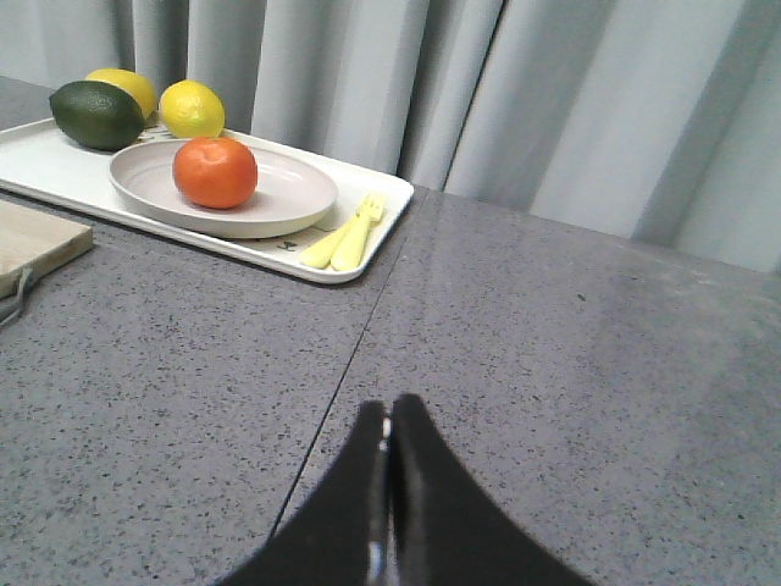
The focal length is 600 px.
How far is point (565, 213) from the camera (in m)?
0.707
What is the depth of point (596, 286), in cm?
55.3
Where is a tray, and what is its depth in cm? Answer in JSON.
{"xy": [44, 167], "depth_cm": 54.8}
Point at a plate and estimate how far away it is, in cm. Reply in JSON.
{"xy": [297, 194], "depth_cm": 58.9}
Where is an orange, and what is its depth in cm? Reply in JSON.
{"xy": [215, 170], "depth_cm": 49.5}
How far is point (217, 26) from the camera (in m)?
0.680
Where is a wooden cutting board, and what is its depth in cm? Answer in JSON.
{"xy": [42, 241], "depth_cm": 40.5}
